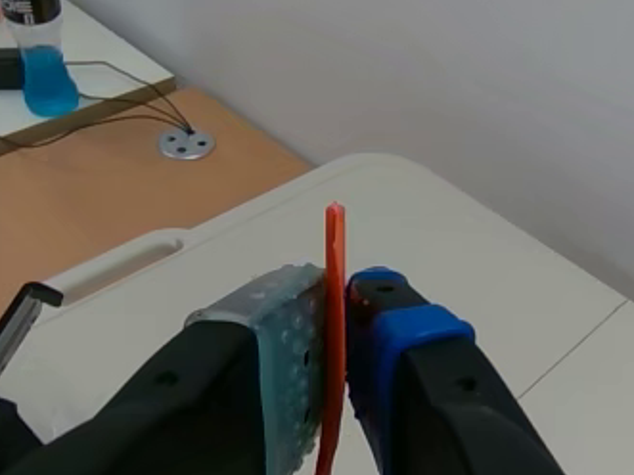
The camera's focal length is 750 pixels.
In the real world, how wide is the blue solution near (48, 83)?
A) 0.014 metres
B) 0.116 metres
C) 0.028 metres
D) 0.057 metres
D)
how long is the thing, the blue solution near (48, 83)
A) 0.037 metres
B) 0.092 metres
C) 0.058 metres
D) 0.144 metres
B)
